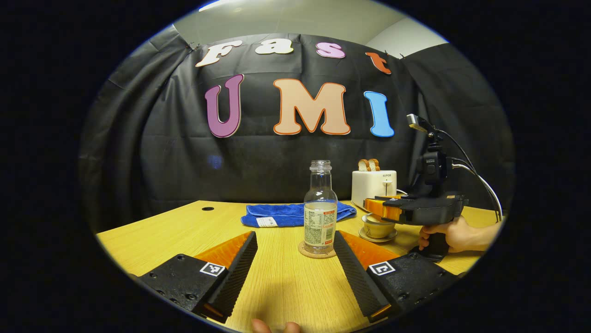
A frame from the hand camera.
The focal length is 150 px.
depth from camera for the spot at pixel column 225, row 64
About 53.0cm
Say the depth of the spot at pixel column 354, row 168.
About 62.3cm
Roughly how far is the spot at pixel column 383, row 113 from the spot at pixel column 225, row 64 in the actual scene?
About 89.3cm
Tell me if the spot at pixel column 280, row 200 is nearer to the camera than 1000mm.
Yep
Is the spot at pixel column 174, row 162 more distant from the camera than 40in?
Nope
